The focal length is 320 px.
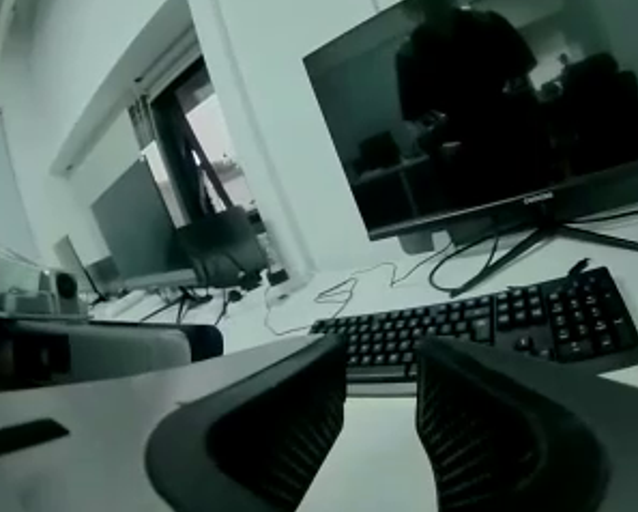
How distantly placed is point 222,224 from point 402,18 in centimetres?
78.4

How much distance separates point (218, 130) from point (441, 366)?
167.5 cm

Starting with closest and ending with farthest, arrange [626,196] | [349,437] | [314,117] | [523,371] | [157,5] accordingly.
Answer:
1. [523,371]
2. [349,437]
3. [626,196]
4. [314,117]
5. [157,5]

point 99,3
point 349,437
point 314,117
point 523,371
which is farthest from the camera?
point 99,3

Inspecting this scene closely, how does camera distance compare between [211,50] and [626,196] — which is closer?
[626,196]

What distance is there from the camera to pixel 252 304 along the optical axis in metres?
0.89

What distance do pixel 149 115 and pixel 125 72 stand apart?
0.25 meters

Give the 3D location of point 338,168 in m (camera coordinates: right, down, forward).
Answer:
(0.047, -0.225, 0.829)

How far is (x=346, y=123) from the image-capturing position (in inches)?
21.00

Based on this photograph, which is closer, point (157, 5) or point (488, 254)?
point (488, 254)

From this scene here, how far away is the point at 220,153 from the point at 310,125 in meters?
0.94

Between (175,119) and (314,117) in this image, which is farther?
(175,119)

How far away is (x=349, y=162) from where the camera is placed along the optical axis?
567mm

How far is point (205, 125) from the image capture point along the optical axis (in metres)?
1.58

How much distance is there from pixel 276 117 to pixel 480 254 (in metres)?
0.65

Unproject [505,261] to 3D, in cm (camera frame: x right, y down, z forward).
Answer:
(30.7, 2.0, 49.1)

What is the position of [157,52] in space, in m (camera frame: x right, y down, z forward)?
(-0.766, -0.860, 1.243)

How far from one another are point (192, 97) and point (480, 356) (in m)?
1.75

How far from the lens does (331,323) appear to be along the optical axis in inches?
20.88

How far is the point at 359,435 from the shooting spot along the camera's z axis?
0.35m

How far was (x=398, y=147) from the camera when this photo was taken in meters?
0.50

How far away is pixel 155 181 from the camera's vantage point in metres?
0.83

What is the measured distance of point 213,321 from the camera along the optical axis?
0.89m
